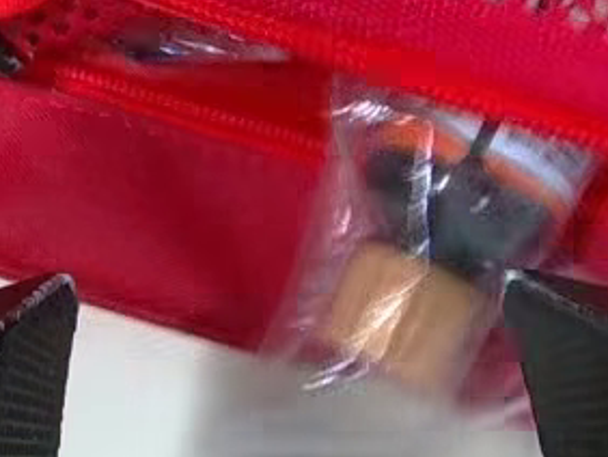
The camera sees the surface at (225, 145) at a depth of 0.133 m.
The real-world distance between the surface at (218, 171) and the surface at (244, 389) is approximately 0.035 m.
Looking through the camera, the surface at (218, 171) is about 0.134 m away.
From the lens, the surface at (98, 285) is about 0.136 m away.
